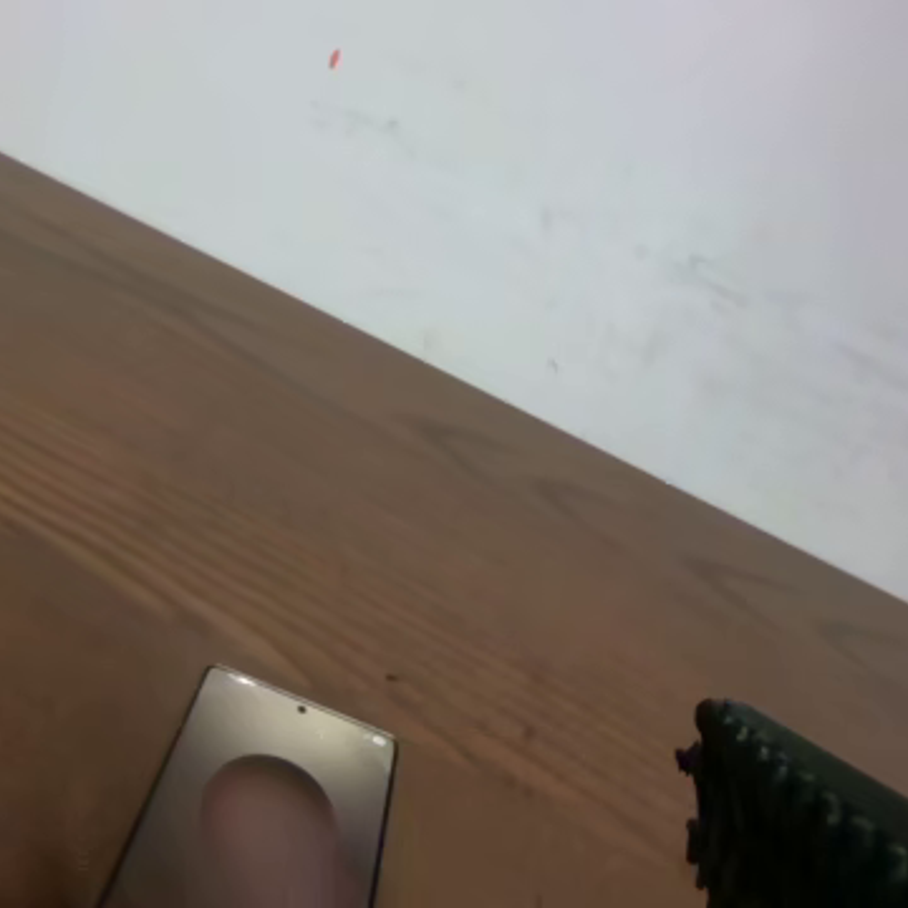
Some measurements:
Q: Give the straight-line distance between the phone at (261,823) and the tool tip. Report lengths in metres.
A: roughly 0.194 m
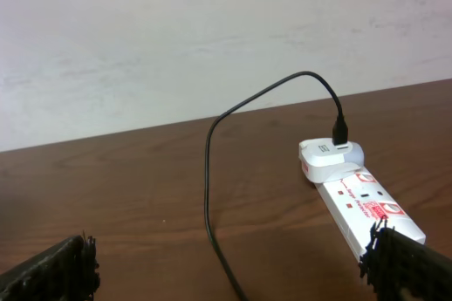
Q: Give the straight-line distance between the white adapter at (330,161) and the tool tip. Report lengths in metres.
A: roughly 0.279 m
